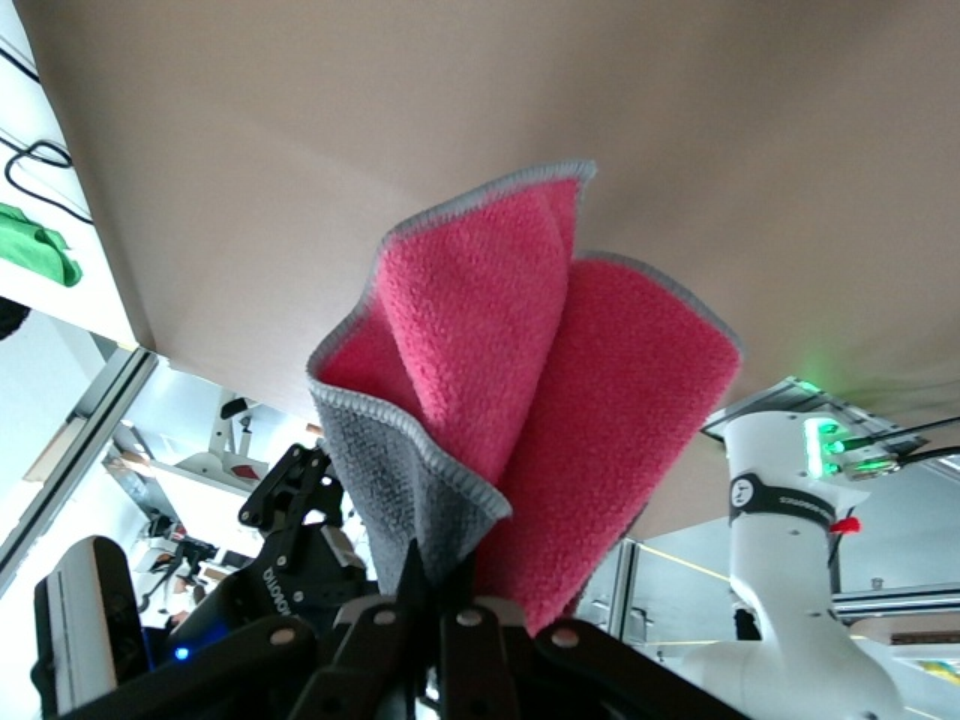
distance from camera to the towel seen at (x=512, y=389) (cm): 17.2
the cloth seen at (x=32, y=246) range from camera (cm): 92.5
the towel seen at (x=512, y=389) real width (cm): 10.7
